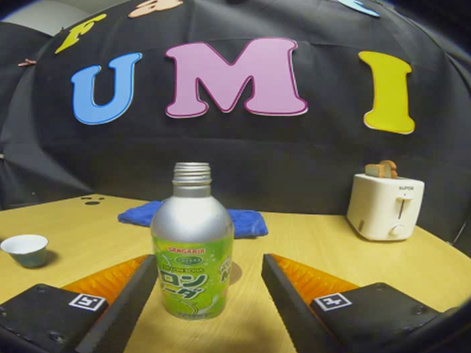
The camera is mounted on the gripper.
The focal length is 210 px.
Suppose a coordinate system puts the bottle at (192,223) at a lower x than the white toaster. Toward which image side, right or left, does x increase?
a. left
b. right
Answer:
b
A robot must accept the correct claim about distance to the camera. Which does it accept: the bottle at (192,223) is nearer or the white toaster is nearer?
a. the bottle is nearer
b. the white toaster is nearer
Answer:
a
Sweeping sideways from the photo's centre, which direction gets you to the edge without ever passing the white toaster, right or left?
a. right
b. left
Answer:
b
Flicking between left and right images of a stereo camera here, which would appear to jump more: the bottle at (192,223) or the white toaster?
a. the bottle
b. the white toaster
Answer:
a
